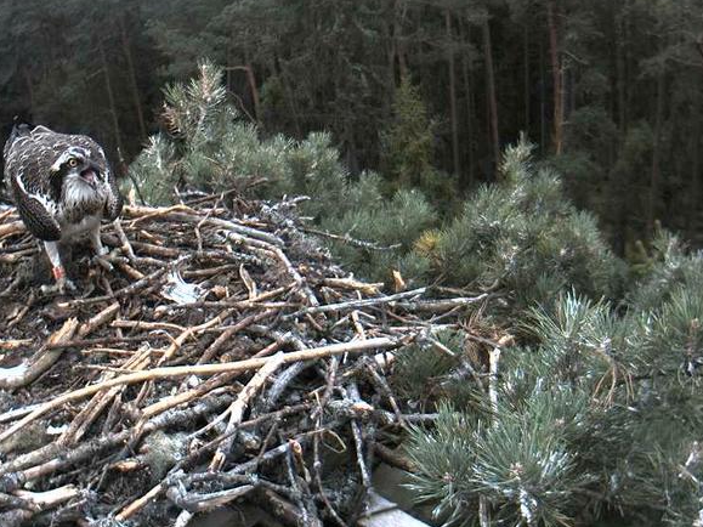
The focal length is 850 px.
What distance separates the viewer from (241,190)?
3.44m

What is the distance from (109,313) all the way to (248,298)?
387 millimetres

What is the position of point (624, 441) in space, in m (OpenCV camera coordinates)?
(0.45, 0.30, 1.45)

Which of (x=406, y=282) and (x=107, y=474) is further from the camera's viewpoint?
(x=406, y=282)

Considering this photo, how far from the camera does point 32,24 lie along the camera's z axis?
13587mm

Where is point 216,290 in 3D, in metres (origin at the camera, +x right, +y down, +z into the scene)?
(-0.38, 0.08, 2.40)

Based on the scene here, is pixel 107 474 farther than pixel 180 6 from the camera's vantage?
No

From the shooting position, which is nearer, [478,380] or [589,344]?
[589,344]

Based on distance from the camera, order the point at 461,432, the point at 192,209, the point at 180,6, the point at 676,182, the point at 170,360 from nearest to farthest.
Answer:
the point at 461,432 → the point at 170,360 → the point at 192,209 → the point at 180,6 → the point at 676,182

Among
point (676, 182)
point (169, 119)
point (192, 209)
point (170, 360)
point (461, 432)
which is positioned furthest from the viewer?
point (676, 182)

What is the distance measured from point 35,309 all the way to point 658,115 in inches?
555

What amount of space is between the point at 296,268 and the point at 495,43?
12995 millimetres

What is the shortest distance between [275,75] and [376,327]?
1054cm

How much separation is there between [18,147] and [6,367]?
745 mm

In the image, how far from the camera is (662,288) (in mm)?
3075

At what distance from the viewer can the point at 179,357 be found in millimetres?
2101

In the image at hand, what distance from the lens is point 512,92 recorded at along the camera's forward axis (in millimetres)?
14926

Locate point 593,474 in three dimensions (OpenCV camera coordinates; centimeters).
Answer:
(40, 35, 145)

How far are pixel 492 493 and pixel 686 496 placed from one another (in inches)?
11.3

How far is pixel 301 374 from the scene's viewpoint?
207cm

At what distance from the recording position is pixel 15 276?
260cm

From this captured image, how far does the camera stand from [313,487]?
180 centimetres

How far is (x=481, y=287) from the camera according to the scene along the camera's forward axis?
300 cm
